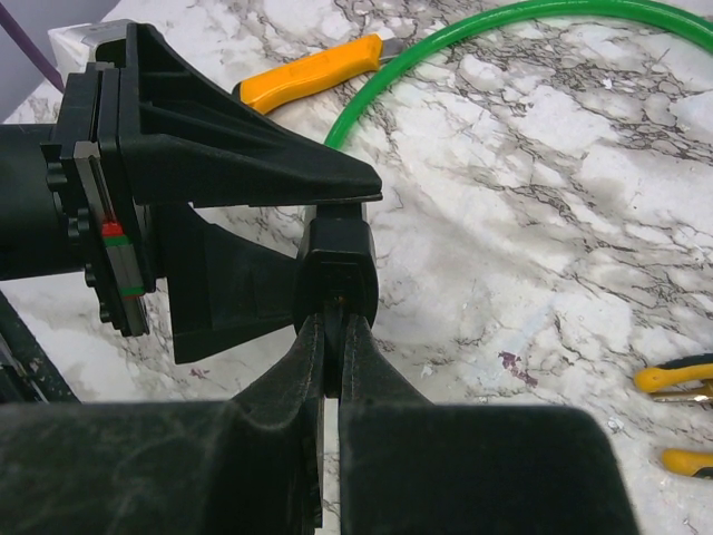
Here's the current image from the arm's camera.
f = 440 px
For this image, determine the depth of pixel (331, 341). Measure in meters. It's roughly 0.118 m from the lens.
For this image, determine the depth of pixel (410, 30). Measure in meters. It's roughly 0.343 m from the lens.
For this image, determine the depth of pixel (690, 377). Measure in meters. It's roughly 0.213 m from the lens.
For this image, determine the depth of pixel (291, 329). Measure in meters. It's roughly 0.288 m from the lens.
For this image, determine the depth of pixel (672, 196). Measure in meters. It's roughly 0.254 m from the lens.
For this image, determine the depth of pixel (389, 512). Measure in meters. It's roughly 0.030 m from the lens.
